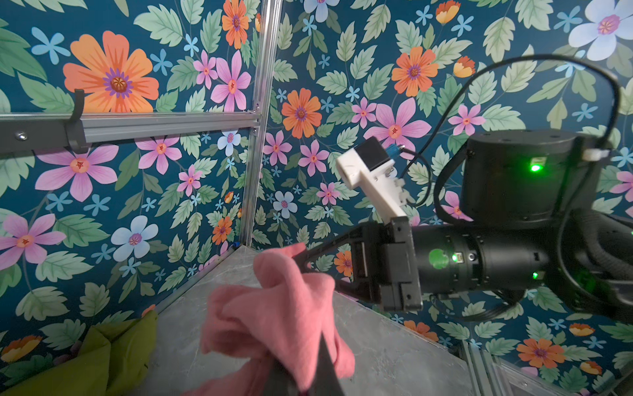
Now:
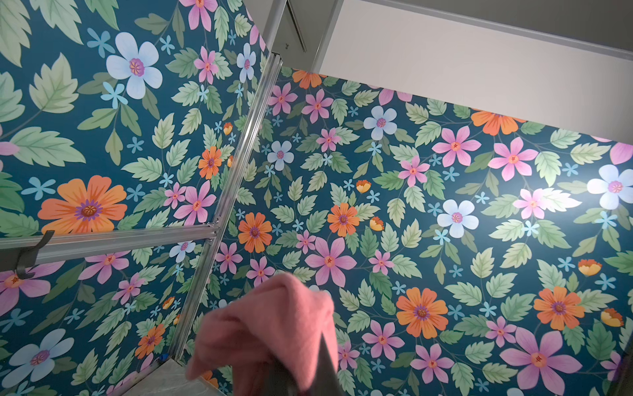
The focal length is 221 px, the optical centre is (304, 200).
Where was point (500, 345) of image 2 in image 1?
[630, 199]
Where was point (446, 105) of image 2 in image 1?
out of view
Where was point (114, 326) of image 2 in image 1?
[187, 216]
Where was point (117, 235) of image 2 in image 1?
[158, 115]
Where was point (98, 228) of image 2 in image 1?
[137, 109]
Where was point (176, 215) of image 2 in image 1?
[213, 98]
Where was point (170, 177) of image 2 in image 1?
[194, 42]
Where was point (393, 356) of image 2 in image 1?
hidden
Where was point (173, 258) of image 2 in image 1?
[222, 151]
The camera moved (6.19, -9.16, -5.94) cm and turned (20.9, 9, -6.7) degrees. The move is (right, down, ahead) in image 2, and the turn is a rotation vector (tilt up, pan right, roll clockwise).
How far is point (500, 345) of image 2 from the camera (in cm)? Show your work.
Same point in image 1: (630, 199)
Lens distortion: small, but non-square pixels can throw off triangulation
Depth ≈ 51.1 cm
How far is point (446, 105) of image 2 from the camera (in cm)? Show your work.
Same point in image 1: out of view, so can't triangulate
Depth ≈ 56.0 cm
